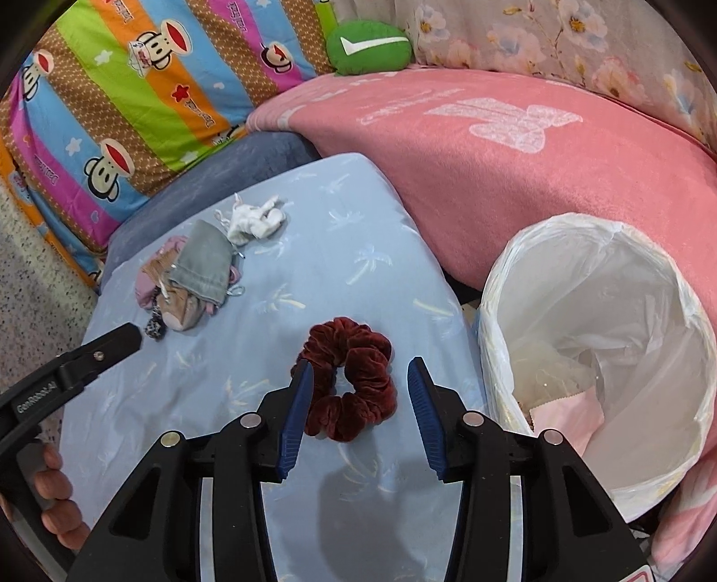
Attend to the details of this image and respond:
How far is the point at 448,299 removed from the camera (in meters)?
0.215

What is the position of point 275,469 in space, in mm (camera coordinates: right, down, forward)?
(-23, 46, 64)

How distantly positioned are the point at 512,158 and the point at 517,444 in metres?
0.304

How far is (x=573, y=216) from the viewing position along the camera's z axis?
0.615 ft

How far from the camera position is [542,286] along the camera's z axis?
24.6cm

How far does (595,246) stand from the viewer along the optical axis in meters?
0.191

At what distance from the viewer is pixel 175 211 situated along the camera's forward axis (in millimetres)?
564

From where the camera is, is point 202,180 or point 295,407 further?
point 202,180

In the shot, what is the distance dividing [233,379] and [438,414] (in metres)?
0.193

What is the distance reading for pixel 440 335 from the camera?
0.645ft

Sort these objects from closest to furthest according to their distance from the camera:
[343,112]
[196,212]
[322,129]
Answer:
[343,112], [322,129], [196,212]

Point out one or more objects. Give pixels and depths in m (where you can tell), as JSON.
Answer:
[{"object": "dark red velvet scrunchie", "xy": [350, 378], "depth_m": 0.176}, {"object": "crumpled white tissue", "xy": [252, 220], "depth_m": 0.297}, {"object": "white-lined trash bin", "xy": [601, 349]}, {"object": "striped monkey-print pillow", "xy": [112, 103]}, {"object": "pink-blanketed sofa", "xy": [515, 148], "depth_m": 0.259}, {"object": "light blue table", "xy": [223, 381], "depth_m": 0.217}]

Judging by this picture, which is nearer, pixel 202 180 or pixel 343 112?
pixel 343 112

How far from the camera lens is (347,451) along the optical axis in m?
0.162

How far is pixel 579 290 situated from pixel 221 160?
954mm

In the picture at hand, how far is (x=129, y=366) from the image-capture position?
0.263 meters

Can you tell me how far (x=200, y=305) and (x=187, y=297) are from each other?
0.021 meters

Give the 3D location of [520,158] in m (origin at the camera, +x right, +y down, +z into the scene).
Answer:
(0.182, -0.163, 0.248)
